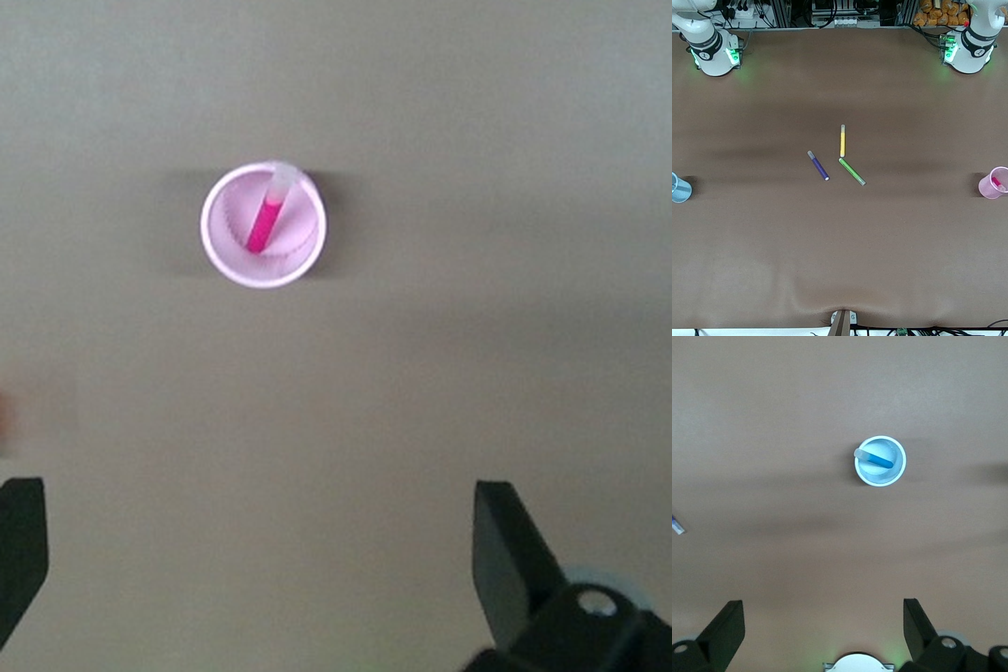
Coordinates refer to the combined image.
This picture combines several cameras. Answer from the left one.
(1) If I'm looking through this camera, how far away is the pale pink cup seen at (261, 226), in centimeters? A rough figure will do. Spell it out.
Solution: fifty-seven centimetres
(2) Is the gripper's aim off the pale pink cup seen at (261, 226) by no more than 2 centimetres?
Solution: no
